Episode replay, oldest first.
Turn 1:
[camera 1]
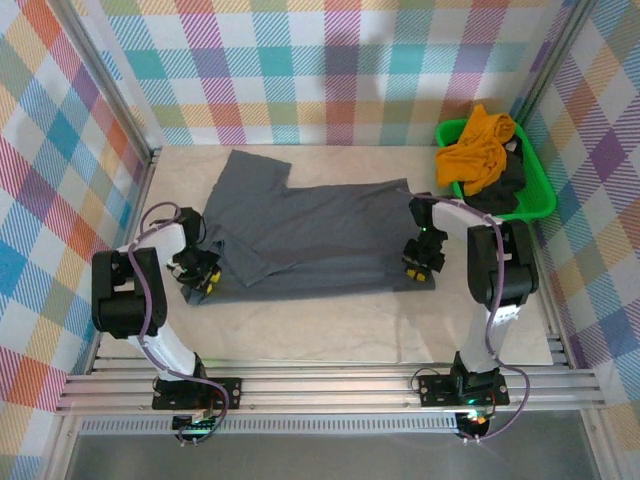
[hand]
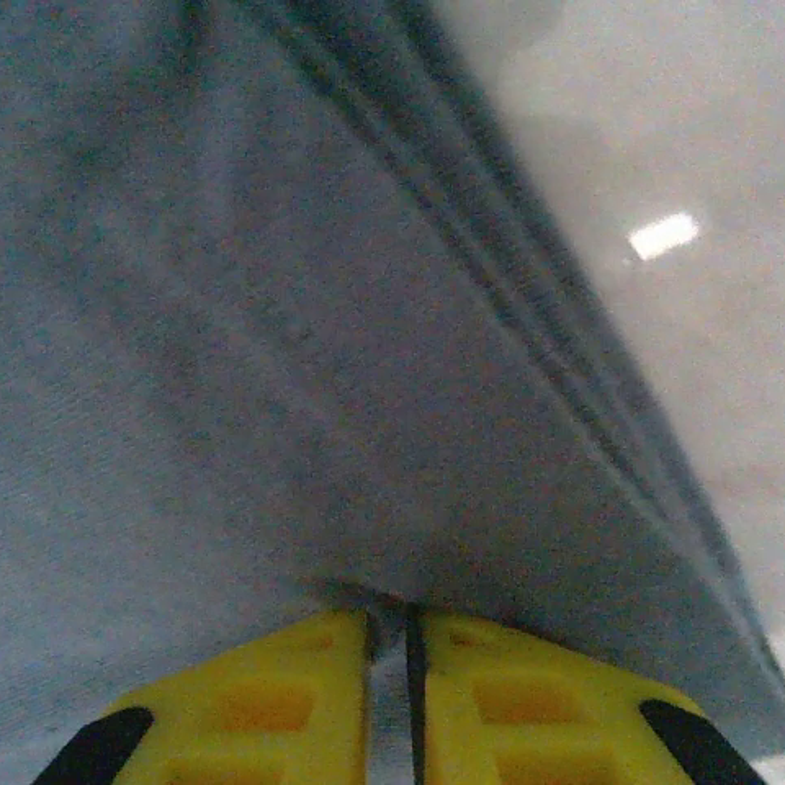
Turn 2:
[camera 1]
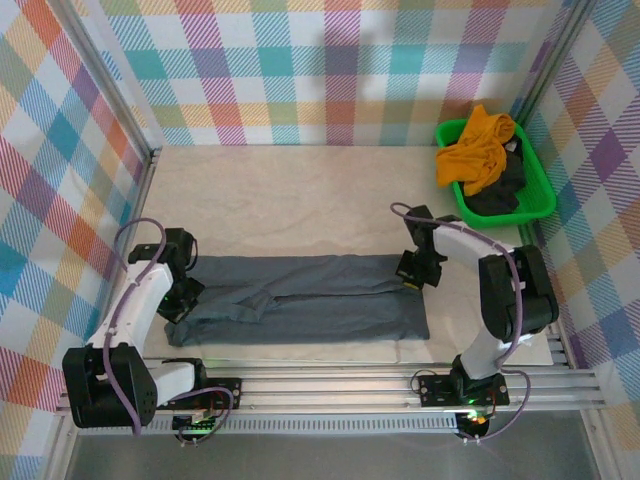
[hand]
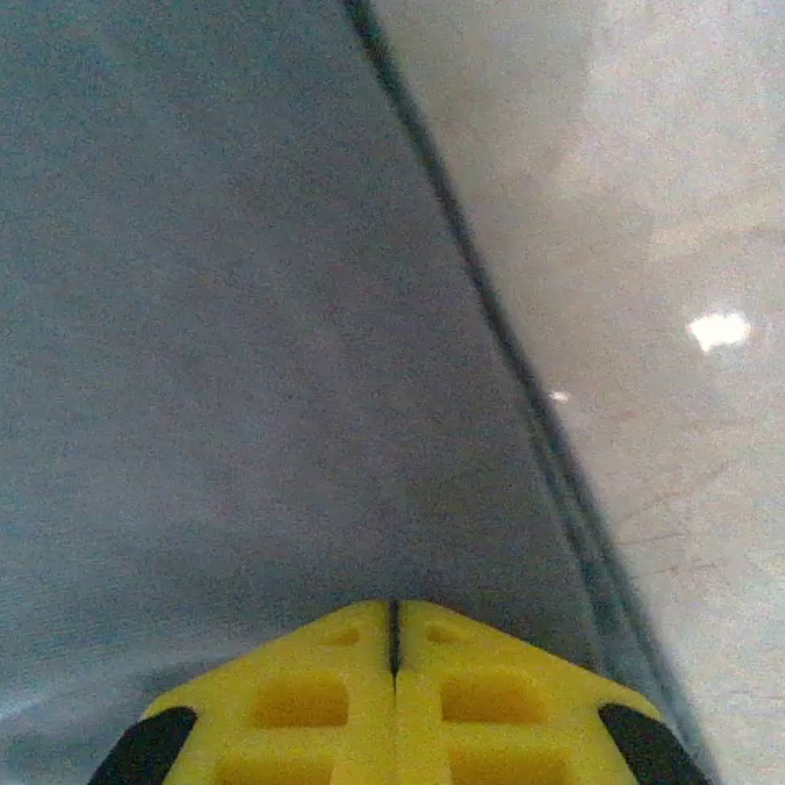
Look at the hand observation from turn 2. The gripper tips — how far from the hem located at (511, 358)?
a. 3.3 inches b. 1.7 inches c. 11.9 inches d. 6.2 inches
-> b
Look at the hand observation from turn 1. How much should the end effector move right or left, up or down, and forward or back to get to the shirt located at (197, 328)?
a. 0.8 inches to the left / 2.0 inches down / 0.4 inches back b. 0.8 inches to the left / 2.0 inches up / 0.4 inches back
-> b
